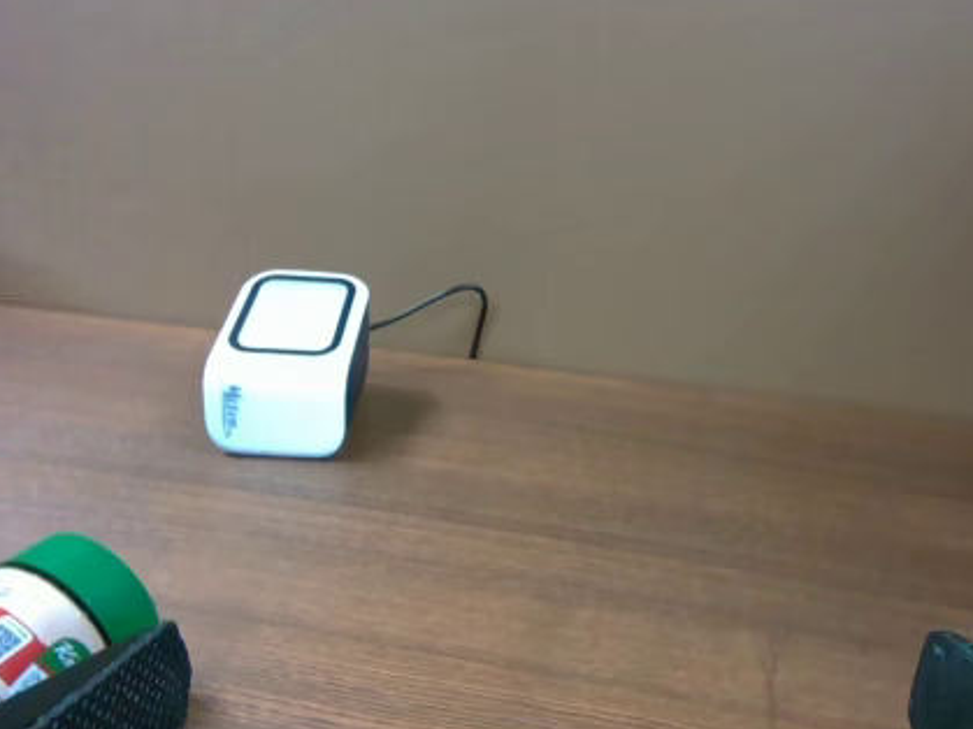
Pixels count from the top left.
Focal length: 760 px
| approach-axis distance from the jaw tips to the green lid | 16.1 cm |
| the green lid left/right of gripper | Left |
